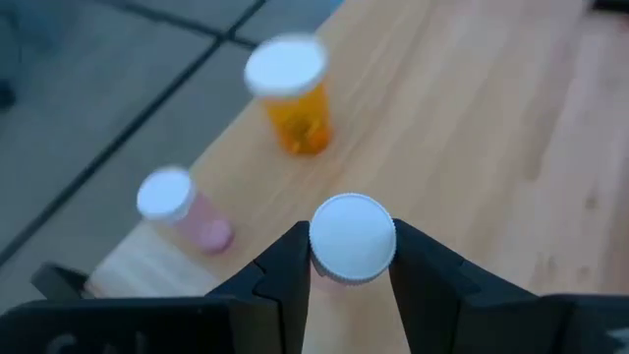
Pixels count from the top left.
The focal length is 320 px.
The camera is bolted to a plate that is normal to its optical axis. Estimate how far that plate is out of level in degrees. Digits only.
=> 32
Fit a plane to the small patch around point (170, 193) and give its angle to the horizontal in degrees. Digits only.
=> 5
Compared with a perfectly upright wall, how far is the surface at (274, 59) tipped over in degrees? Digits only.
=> 86
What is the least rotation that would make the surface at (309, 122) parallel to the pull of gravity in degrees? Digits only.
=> 1
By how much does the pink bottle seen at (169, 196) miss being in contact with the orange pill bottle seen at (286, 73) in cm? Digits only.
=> 6
